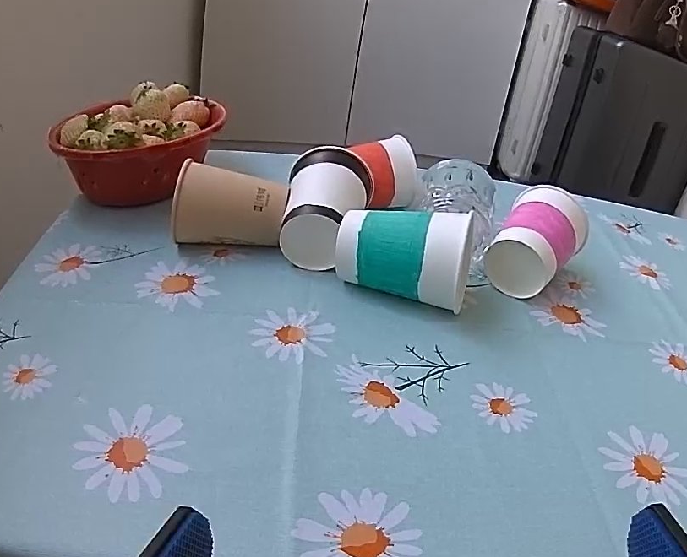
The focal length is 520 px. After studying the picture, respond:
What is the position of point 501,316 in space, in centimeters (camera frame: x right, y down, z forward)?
(12.1, 2.7, 38.7)

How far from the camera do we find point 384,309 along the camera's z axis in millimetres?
380

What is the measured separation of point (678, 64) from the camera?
1.036 metres

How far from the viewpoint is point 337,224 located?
383 millimetres

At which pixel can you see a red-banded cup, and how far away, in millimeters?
(384, 170), 469 millimeters

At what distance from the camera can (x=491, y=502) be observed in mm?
245

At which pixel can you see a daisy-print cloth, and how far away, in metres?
(336, 411), 0.294 metres

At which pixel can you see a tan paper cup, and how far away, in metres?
[218,204], 0.399 metres

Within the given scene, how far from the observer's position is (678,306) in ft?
1.428

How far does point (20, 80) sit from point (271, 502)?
822 mm

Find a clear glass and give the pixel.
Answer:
[464, 196]

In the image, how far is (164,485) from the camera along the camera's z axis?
0.788 ft

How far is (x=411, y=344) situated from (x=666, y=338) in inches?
9.20

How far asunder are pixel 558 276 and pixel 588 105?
0.965 metres

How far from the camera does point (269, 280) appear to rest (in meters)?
0.397

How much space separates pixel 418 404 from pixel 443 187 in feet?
0.648

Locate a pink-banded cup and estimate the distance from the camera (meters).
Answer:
[539,236], 0.387 meters

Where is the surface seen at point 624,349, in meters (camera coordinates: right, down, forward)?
(0.221, 0.051, 0.367)

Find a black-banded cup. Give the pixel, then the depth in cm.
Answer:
[319, 215], 38.0 cm

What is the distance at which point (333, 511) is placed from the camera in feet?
0.779

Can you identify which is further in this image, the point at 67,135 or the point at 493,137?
the point at 493,137

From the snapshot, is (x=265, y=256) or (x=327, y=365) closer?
(x=327, y=365)

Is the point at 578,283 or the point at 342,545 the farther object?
the point at 578,283
